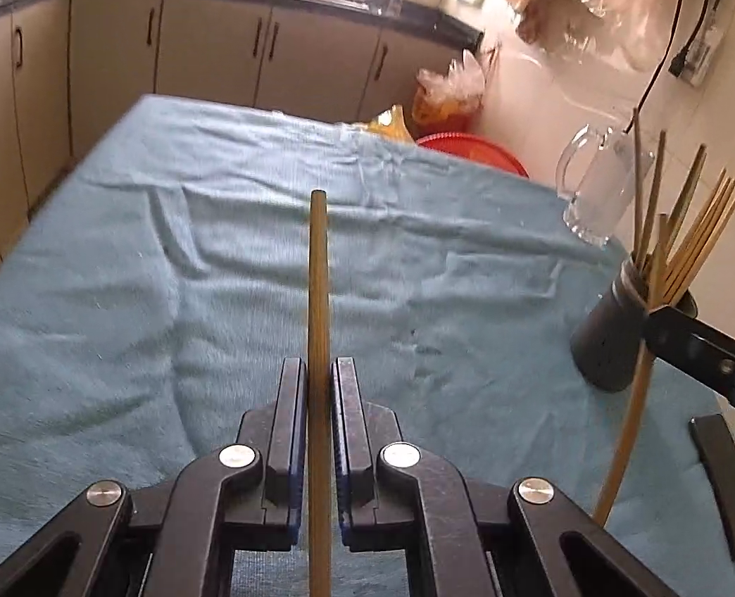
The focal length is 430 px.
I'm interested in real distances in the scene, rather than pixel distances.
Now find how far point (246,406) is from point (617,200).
53.4 centimetres
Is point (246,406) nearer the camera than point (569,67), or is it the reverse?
point (246,406)
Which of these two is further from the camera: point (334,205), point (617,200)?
point (617,200)
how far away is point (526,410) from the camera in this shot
29.8 centimetres
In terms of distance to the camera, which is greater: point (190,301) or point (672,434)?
point (672,434)
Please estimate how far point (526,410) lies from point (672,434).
18.7 centimetres
